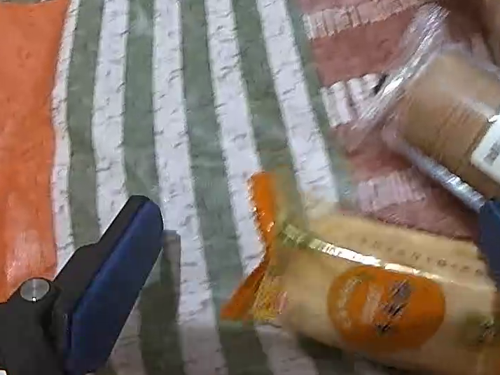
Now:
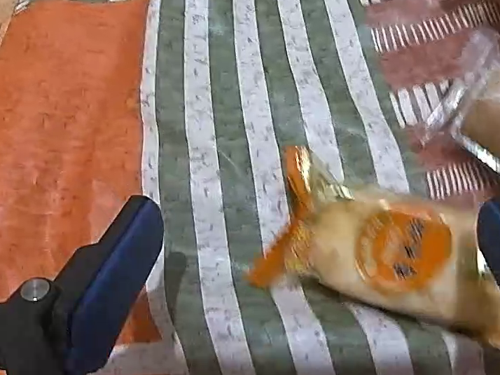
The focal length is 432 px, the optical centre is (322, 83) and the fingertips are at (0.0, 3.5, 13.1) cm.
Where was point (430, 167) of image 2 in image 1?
[362, 175]
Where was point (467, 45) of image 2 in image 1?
[410, 28]
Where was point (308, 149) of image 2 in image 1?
[223, 157]
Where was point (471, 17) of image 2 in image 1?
out of view
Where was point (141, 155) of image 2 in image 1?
[52, 166]
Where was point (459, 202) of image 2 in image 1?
[402, 218]
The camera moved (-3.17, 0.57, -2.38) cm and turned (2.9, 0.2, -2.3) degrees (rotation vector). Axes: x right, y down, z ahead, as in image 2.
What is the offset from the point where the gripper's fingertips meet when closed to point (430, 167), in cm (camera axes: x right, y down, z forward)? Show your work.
Match in image 1: (362, 175)
Lens distortion: small
Corrected for the turn = (362, 175) rotated by (-2.9, -0.2, 2.3) degrees = (357, 200)
Disparity in x = 357 − 430 = -73 px
Pixels from centre = 357 − 322 = 35 px
Depth = (focal length × move right − pixels from centre × move ahead) / disparity = (432 × (-3.17) − 35 × (-2.38)) / (-73) = (-1369.44 − (-83.3)) / (-73) = -1286.14 / (-73) = 17.6 cm
Right of the camera ≈ 4.6 cm
Down from the camera ≈ 3.5 cm
Offset = (right, down, depth) − fingertips = (4.6, 3.5, 17.6) − (0.0, 3.5, 13.1) = (4.6, 0.0, 4.5) cm
Between the fingers? no
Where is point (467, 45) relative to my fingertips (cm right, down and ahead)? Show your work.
Match in image 1: (410, 28)
Lens distortion: too large to triangulate
Depth ≈ 19.9 cm
Right of the camera ≈ 7.0 cm
Down from the camera ≈ -1.8 cm
Offset = (right, down, depth) − fingertips = (7.0, -1.8, 19.9) − (0.0, 3.5, 13.1) = (7.0, -5.3, 6.8) cm
Between the fingers? no
